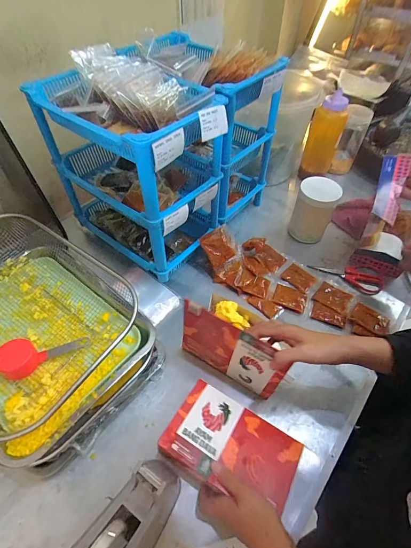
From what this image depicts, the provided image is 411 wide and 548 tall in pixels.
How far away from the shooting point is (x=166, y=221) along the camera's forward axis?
0.505 metres

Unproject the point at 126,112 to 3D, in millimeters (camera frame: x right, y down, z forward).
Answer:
(-130, -267, 493)

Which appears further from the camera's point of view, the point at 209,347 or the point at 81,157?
the point at 81,157

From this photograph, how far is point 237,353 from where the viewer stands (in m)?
0.446

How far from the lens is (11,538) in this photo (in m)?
0.381

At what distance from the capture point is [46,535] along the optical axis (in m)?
0.386

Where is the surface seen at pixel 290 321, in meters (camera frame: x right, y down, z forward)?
(0.169, 0.094, 0.593)

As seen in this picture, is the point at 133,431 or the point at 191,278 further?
the point at 191,278

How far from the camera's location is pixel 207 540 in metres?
0.386

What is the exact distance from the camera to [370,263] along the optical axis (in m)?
0.656

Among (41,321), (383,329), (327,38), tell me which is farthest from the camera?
(327,38)

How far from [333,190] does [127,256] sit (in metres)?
0.474

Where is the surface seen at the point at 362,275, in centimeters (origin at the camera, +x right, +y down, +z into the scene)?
(34.8, 0.4, 65.9)

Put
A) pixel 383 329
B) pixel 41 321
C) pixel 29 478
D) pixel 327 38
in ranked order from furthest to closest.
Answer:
pixel 327 38, pixel 383 329, pixel 41 321, pixel 29 478

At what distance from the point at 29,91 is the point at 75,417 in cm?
50.5

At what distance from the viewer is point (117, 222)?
2.276ft

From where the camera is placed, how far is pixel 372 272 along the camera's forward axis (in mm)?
655

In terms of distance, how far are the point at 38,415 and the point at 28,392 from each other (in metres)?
0.043

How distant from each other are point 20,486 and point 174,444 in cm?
22.7

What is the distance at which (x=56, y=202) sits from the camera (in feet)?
2.542

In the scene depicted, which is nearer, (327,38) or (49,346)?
(49,346)

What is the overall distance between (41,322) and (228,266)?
1.206ft

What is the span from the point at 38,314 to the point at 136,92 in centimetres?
40.6
